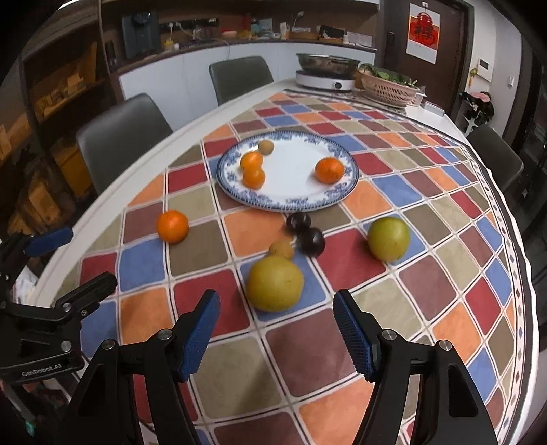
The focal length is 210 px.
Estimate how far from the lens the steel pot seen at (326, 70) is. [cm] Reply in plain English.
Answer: Roughly 59.8 cm from the viewpoint.
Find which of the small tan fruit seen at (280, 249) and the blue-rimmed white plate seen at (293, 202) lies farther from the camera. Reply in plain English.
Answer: The blue-rimmed white plate, I'd say.
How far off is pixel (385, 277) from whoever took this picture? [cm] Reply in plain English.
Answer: 20.3 cm.
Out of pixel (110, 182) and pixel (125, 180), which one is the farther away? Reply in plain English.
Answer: Pixel (110, 182) lies farther out.
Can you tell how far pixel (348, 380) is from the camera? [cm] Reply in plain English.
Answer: Maybe 14.4 cm.
